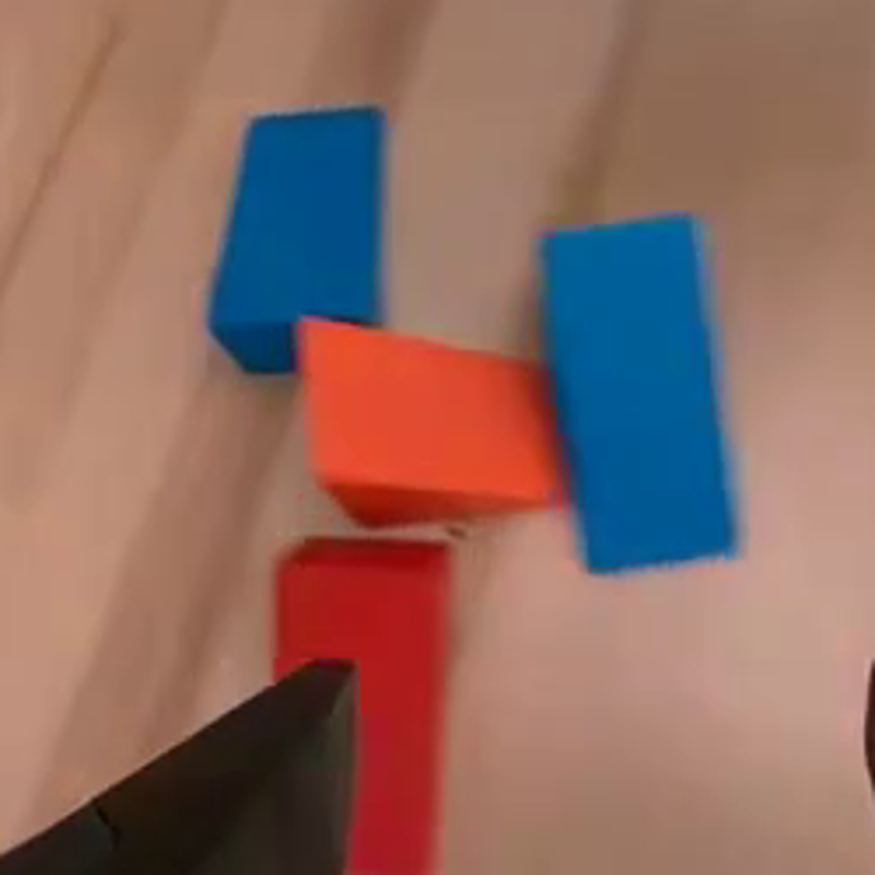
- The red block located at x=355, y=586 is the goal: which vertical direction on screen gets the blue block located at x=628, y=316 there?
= down
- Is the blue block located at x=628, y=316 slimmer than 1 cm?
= No
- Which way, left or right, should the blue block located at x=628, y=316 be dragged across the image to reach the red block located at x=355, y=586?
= left
